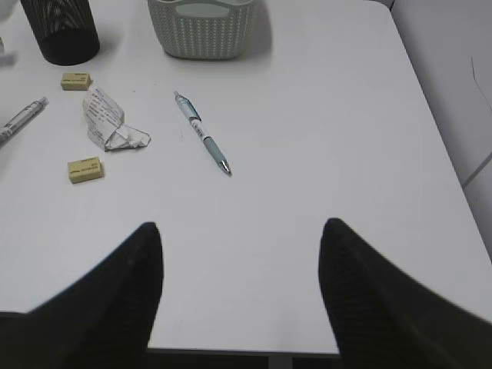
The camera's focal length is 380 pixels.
The true width of the eraser near (88,169) is 22mm.
The depth of the eraser near (88,169) is 398mm.
Measured from the camera, the pen near (183,103) is 478mm away.
